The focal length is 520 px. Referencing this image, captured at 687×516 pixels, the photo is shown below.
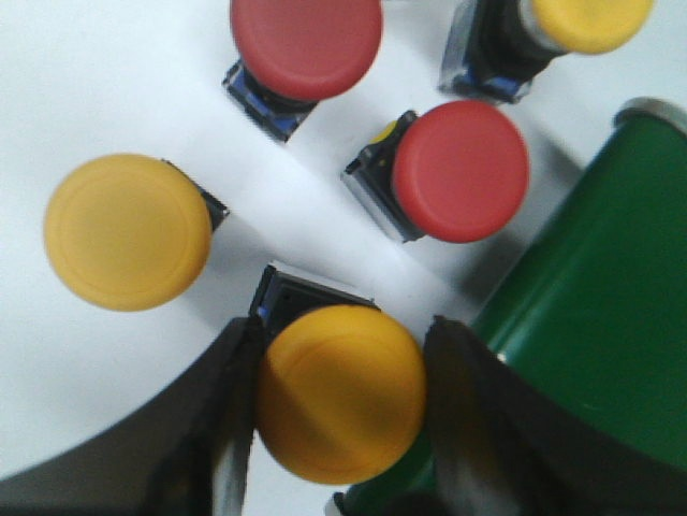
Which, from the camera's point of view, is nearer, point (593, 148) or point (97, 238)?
point (97, 238)

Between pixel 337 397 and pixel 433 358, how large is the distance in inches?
0.96

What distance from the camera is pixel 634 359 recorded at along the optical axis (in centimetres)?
16.6

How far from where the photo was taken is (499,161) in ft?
0.474

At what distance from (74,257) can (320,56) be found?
0.253ft

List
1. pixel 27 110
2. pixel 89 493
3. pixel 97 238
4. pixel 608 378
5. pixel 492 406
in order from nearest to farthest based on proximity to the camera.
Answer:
pixel 89 493, pixel 492 406, pixel 97 238, pixel 608 378, pixel 27 110

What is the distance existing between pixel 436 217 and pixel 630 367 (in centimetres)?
8.3

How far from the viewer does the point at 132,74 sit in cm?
19.6

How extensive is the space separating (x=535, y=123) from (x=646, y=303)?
0.311ft

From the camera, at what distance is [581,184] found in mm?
167

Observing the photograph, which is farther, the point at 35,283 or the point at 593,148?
the point at 593,148

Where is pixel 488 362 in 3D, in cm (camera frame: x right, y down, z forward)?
(2.8, 2.5, 10.1)

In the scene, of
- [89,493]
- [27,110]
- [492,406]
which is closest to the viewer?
[89,493]

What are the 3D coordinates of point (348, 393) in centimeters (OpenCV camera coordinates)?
(0.1, 3.4, 11.3)

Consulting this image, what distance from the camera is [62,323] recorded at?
0.642 ft

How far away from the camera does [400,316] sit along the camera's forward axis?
22.3 cm

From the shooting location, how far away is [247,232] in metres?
0.208

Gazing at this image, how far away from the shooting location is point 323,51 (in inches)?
5.25

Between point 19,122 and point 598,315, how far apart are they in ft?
0.677

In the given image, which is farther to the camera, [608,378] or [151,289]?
[608,378]

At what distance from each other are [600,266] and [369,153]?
0.080 metres

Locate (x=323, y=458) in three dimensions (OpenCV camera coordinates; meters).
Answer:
(-0.004, 0.048, 0.113)

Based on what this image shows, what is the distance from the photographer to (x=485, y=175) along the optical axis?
144 mm
